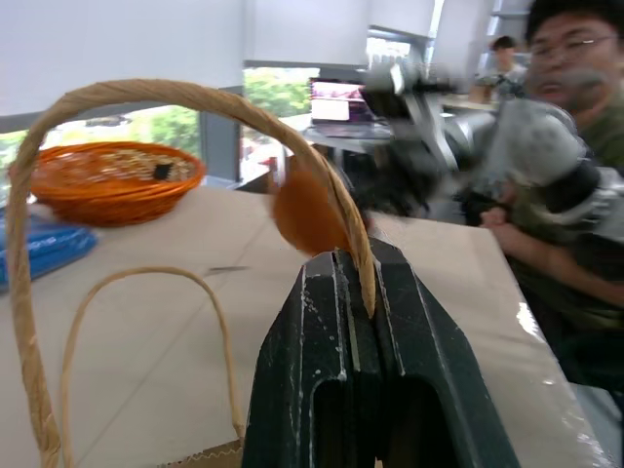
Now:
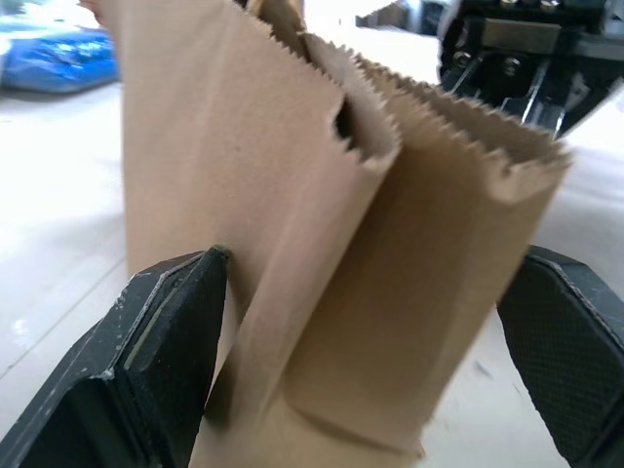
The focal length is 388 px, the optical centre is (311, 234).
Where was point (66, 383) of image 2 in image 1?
on the gripper
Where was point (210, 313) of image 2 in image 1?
on the gripper
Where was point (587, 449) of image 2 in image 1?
on the gripper
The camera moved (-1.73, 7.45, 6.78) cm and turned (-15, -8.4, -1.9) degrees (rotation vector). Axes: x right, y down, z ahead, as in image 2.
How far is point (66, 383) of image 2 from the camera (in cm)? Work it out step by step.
Same point in image 1: it moves with the camera, so can't triangulate
Estimated depth ≈ 5.3 cm
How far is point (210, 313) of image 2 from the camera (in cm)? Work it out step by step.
Same point in image 1: it moves with the camera, so can't triangulate
Estimated depth ≈ 7.8 cm
